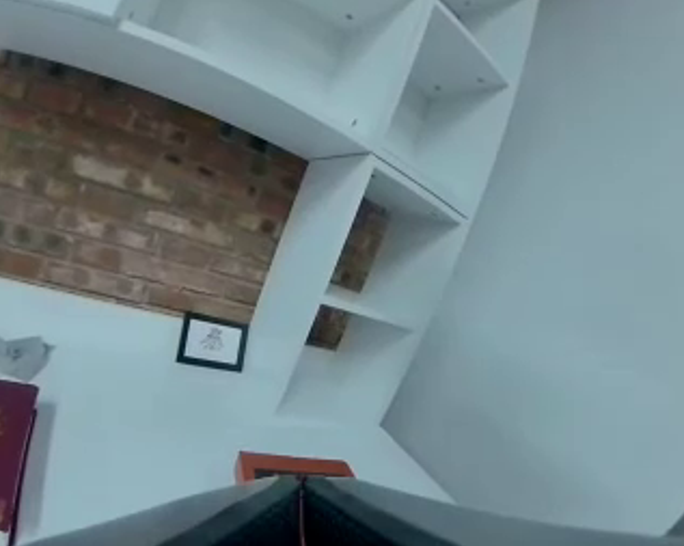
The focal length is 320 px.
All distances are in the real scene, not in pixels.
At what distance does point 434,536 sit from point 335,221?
0.529 m

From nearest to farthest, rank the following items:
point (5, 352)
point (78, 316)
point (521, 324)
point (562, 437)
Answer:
point (5, 352) → point (78, 316) → point (562, 437) → point (521, 324)

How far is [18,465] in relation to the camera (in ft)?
0.606

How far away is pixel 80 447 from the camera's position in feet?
0.953

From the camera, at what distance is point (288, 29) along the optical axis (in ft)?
2.054

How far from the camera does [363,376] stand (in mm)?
782

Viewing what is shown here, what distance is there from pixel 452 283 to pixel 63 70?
3.856 feet

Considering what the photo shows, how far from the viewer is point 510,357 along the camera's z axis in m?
0.853

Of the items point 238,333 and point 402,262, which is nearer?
point 238,333

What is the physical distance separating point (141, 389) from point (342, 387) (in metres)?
0.489

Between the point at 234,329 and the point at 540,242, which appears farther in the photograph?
the point at 540,242

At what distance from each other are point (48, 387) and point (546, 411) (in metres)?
1.049

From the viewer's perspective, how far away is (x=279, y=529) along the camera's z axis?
78mm

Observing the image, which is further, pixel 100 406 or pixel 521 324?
pixel 521 324

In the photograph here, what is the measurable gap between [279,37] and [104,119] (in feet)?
1.300

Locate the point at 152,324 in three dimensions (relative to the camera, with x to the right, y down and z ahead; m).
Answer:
(-0.397, 0.102, 0.608)

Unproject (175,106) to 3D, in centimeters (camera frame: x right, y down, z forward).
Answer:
(-33.7, -36.2, 61.1)

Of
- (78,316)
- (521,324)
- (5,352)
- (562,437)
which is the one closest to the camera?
(5,352)

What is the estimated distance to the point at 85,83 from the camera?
1.644ft

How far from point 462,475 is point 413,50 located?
103.6cm

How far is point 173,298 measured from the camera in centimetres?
70.1

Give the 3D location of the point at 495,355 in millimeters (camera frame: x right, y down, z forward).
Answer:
(442, 224, 887)

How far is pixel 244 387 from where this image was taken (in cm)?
63.9
